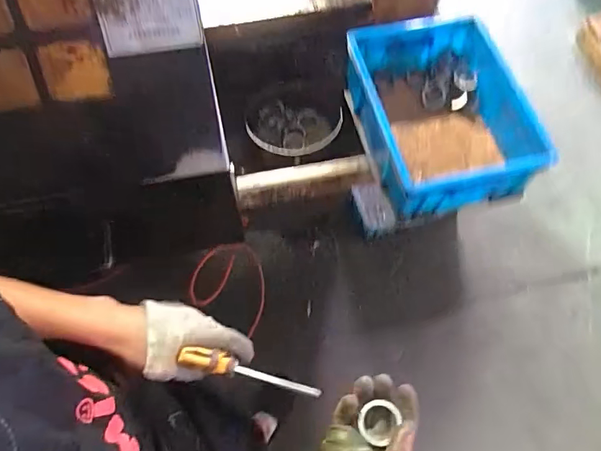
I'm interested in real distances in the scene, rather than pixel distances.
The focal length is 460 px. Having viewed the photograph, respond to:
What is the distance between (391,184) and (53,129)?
51.5cm

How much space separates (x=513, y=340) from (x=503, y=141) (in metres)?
0.94

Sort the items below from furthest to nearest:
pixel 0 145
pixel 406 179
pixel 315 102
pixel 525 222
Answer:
pixel 525 222 → pixel 315 102 → pixel 406 179 → pixel 0 145

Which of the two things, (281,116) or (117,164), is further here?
(281,116)

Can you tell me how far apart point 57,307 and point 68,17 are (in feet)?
0.92

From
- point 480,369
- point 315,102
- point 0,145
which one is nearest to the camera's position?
point 0,145

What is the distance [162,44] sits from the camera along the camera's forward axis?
1.434ft

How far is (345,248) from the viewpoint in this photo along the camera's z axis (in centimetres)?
155.8

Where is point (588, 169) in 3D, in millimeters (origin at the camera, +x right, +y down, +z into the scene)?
(1057, -204, 1670)

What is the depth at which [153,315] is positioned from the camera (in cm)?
47.3

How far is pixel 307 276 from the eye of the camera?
1.58 m

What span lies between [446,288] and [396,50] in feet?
2.92

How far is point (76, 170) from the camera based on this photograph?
510 millimetres

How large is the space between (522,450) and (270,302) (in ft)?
2.94

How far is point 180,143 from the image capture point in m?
0.52

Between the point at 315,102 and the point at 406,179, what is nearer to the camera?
the point at 406,179

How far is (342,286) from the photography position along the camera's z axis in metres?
1.57

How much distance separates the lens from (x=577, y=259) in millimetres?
1549

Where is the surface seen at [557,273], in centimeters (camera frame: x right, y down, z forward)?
(85.5, 16.0, 151.8)

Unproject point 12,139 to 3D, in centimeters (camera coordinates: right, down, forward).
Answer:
(-29.8, -8.9, 47.1)

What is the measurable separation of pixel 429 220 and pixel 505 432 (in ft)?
2.24

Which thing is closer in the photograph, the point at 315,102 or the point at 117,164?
the point at 117,164

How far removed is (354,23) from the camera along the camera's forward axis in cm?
84.8
